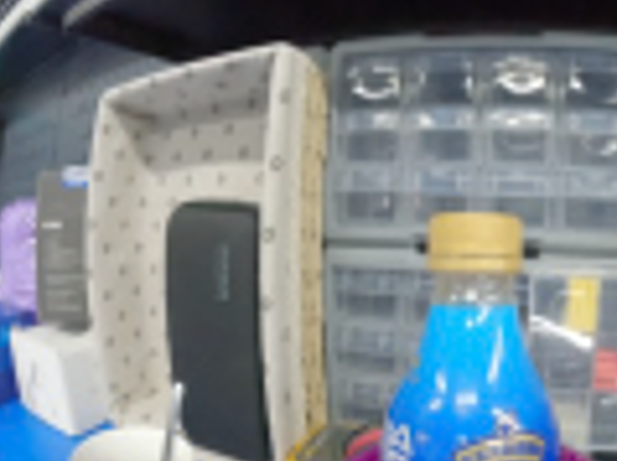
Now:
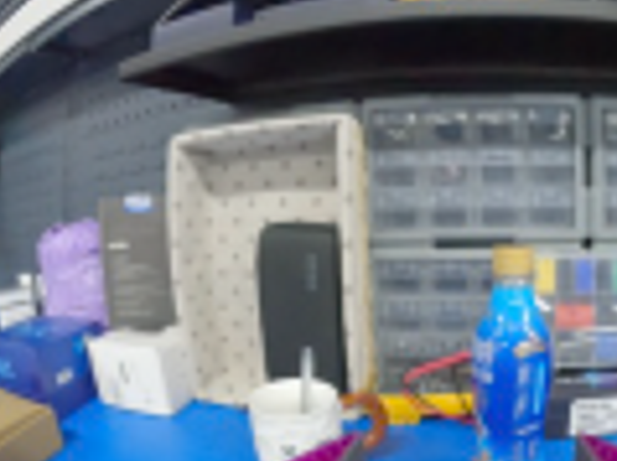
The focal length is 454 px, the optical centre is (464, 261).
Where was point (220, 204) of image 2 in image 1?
[157, 181]
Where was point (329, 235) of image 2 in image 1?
[250, 219]
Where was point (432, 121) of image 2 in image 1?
[426, 69]
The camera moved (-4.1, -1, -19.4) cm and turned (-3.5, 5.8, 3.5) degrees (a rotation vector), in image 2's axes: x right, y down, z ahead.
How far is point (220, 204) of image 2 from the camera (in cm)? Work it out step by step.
Match in image 1: (157, 181)
Lens distortion: too large to triangulate
Depth by eye ≈ 55.0 cm
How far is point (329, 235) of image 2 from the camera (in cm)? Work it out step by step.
Match in image 1: (250, 219)
Lens distortion: too large to triangulate
Depth by eye ≈ 47.3 cm
